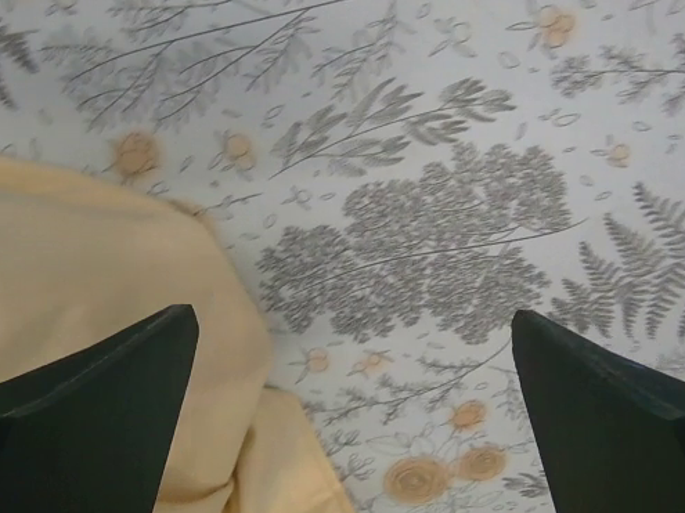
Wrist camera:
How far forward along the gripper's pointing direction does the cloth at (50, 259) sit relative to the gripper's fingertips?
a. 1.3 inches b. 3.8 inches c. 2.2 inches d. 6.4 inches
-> c. 2.2 inches
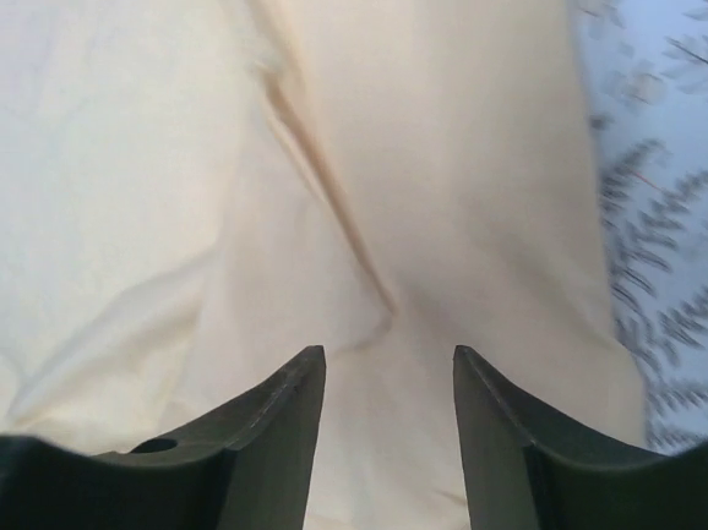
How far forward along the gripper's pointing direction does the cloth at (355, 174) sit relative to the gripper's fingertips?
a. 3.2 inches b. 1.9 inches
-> a. 3.2 inches
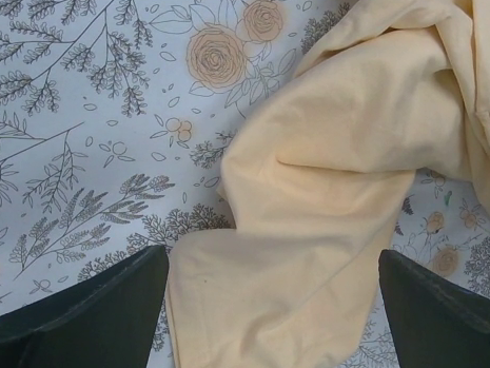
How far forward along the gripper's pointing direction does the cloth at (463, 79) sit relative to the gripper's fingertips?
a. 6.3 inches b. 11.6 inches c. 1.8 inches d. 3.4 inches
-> a. 6.3 inches
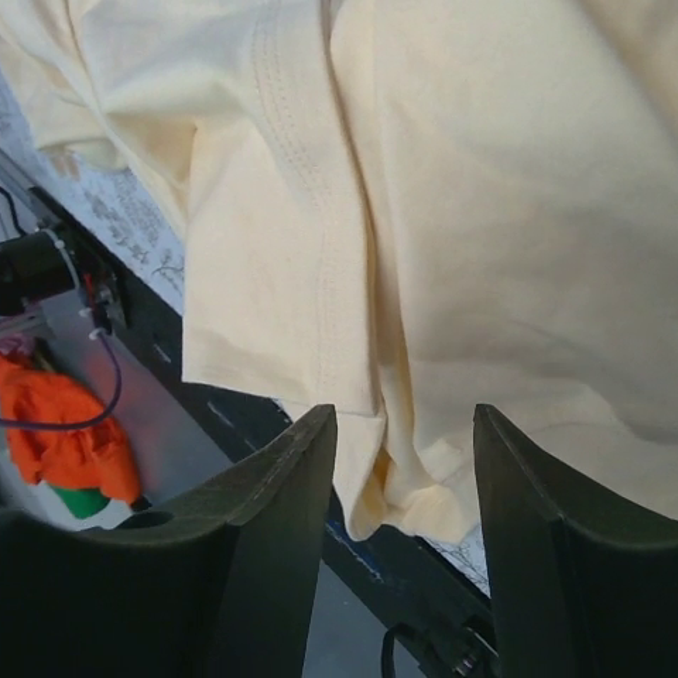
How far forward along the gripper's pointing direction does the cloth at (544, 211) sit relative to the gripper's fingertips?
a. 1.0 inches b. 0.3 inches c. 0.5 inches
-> a. 1.0 inches
